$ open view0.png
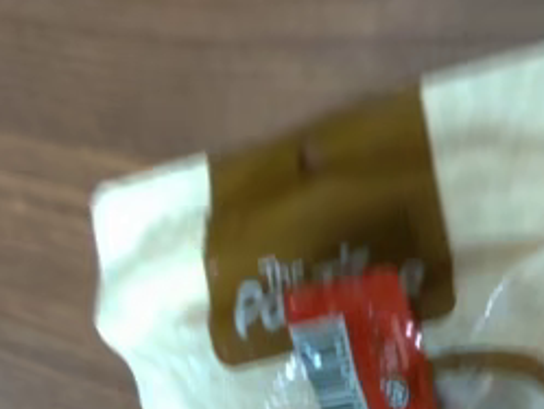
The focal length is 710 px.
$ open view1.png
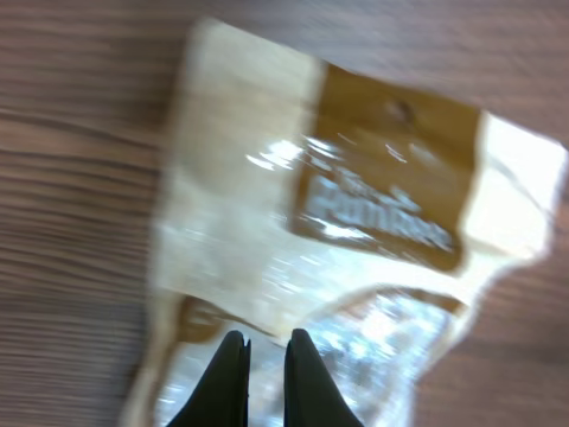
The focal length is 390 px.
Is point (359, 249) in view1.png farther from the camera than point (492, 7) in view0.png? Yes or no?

no

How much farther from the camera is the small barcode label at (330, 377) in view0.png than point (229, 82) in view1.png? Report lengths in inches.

1.4 inches

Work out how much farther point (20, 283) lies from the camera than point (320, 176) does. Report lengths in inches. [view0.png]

~2.6 inches

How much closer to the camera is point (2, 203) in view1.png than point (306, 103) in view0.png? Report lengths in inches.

2.6 inches

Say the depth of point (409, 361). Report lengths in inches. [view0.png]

~6.5 inches

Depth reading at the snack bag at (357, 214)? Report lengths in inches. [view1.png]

~6.0 inches

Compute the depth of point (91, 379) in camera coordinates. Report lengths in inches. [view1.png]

~6.6 inches

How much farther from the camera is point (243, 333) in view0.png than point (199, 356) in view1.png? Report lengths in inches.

1.3 inches

